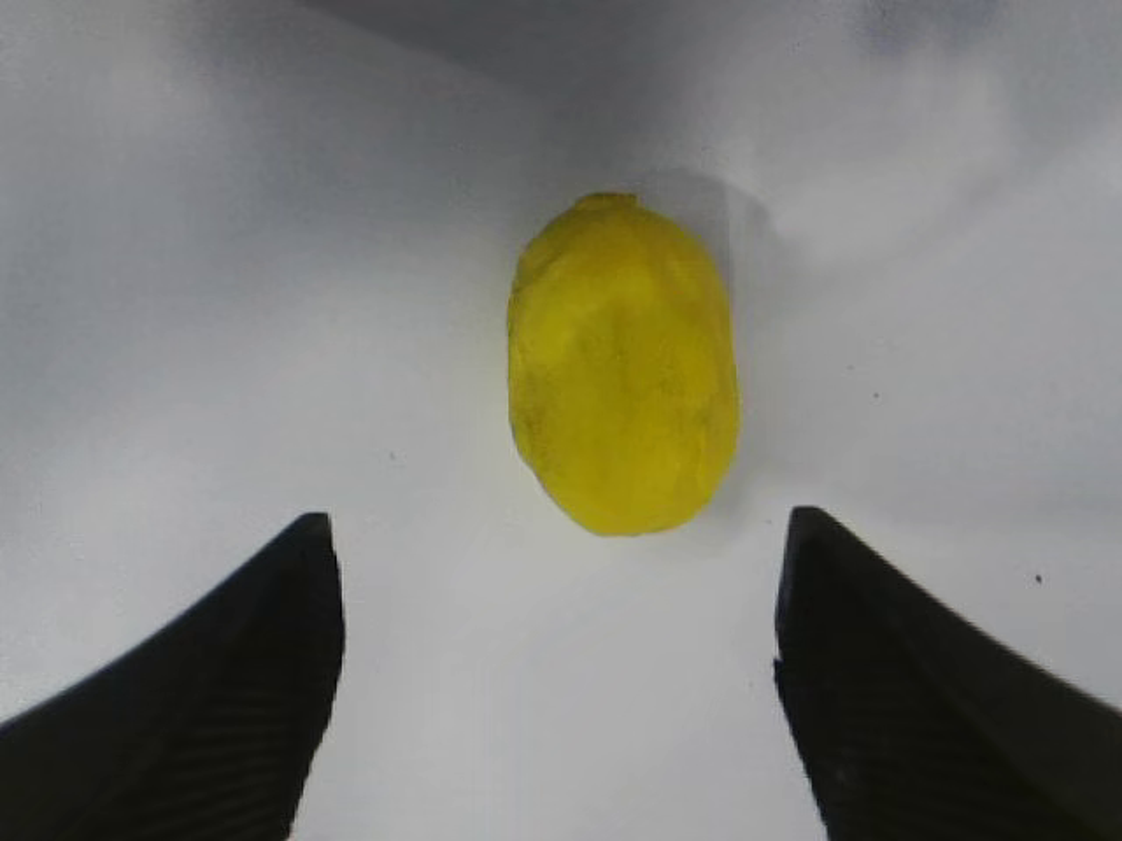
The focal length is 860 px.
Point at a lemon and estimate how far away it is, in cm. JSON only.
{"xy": [624, 395], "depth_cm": 16.1}
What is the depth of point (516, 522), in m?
0.200
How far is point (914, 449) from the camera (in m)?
0.205
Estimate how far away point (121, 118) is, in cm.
20.0
